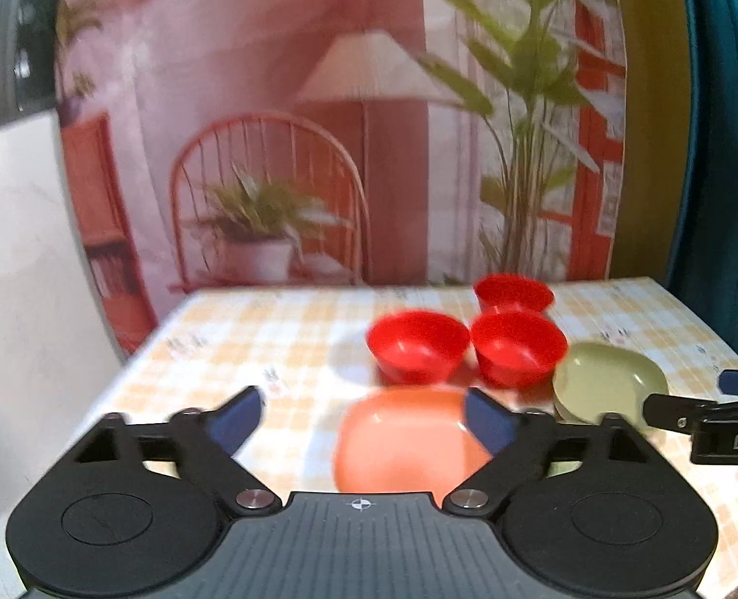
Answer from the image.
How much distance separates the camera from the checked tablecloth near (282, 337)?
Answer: ~0.508 m.
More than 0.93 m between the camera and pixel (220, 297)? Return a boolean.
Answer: False
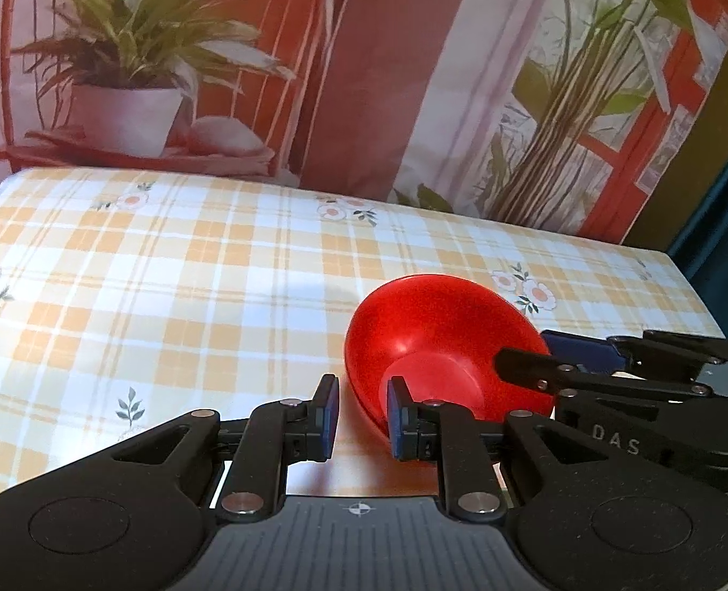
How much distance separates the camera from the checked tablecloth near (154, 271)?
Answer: ~0.265 m.
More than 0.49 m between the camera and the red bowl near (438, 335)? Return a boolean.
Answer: False
